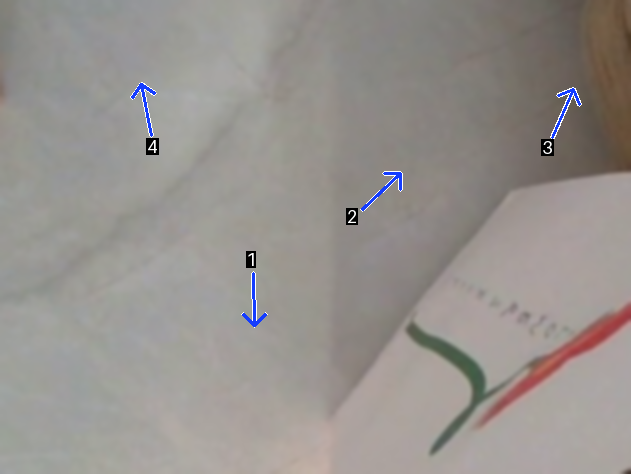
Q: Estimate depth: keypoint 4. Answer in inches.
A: 13.5 inches
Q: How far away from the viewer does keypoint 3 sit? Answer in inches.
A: 13.6 inches
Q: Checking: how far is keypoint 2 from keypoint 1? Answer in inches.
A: 3.1 inches
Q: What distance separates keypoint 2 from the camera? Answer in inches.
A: 13.4 inches
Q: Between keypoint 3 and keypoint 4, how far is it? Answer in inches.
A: 6.5 inches
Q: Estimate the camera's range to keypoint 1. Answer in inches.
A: 13.2 inches
